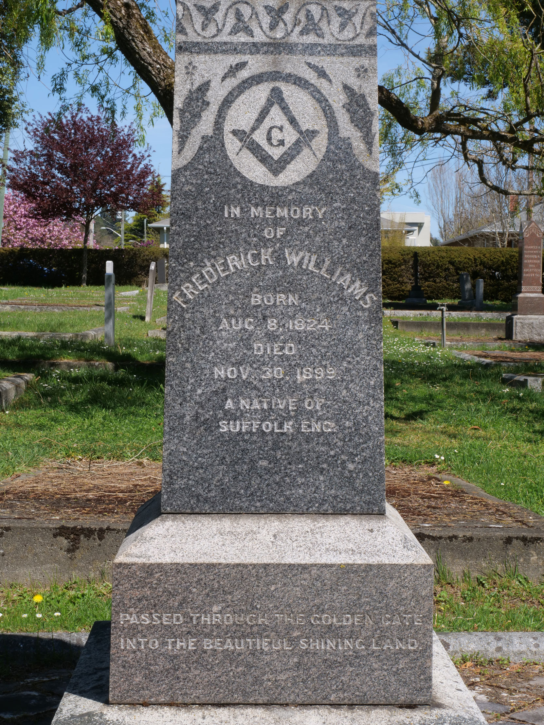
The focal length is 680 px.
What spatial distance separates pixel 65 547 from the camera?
3.71 metres

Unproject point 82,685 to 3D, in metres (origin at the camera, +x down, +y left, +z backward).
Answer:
(1.09, 0.64, -2.31)

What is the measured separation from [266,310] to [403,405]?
17.5 ft

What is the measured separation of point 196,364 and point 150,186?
33.2 meters

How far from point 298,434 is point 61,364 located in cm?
673

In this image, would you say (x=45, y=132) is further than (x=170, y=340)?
Yes

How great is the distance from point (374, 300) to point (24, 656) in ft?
7.22

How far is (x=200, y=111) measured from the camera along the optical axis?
2.49m

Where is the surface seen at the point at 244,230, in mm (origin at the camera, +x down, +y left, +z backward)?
(-481, 99, -2488)

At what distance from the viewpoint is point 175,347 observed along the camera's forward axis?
2479mm

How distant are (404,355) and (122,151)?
2368 centimetres

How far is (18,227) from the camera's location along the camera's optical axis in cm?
4297

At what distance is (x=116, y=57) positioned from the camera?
8.00 metres

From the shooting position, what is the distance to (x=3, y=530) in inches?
144

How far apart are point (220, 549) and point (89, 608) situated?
1476mm

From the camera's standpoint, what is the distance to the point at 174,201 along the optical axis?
2.50 m

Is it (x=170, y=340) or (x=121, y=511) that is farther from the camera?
(x=121, y=511)

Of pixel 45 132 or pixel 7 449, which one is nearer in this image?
pixel 7 449

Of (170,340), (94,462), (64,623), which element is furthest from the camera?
(94,462)

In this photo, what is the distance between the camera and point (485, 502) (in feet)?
14.4

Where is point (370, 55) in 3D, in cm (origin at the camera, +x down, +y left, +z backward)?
(-112, -36, -250)

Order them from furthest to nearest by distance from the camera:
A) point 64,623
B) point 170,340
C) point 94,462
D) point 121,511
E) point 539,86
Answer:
point 539,86 → point 94,462 → point 121,511 → point 64,623 → point 170,340

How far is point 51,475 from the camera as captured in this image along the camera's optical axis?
497 cm
